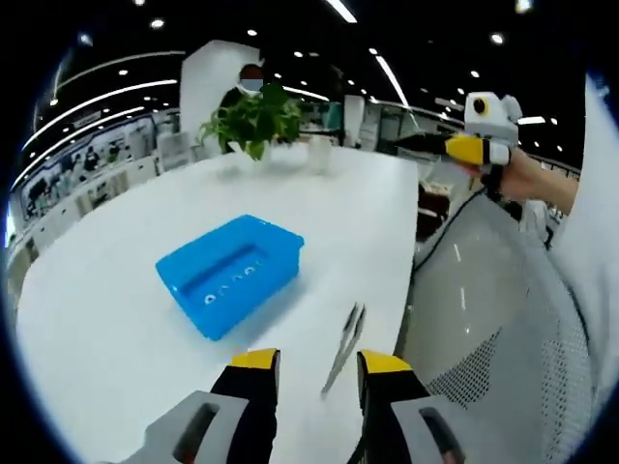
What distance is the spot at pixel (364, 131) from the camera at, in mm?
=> It's about 4841 millimeters away.
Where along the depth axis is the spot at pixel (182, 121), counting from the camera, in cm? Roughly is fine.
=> Maybe 217 centimeters.
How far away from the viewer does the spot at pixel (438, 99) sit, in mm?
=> 3243 millimeters or so.
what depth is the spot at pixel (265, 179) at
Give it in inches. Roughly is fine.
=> I'd estimate 25 inches.
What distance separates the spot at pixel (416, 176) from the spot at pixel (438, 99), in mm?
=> Approximately 4629 millimeters.
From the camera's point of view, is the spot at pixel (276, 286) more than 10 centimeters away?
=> yes
